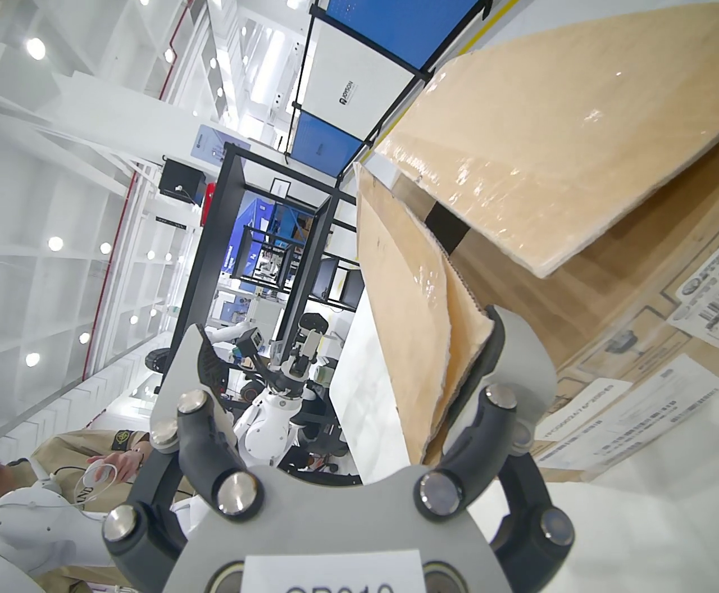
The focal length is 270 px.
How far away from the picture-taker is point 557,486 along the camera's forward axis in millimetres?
222

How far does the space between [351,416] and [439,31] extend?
269.4cm

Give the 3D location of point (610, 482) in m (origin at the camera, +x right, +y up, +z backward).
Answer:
(0.197, -0.137, -0.189)

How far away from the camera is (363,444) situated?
0.538 m

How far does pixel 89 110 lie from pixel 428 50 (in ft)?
12.357

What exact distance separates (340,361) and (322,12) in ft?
8.865

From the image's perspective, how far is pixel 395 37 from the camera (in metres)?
2.012

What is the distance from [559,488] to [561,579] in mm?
65

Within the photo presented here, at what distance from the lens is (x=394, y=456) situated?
1.446 ft

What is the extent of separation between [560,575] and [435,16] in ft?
9.143

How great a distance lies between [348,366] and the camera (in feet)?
2.424

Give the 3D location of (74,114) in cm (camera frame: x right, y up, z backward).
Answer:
(-318.1, 216.0, -282.8)

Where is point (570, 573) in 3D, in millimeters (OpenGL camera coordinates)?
(171, -211, -189)

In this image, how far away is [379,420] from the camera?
20.20 inches

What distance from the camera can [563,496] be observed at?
8.47 inches

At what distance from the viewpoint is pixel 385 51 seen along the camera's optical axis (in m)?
2.159

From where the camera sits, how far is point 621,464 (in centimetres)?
19.1
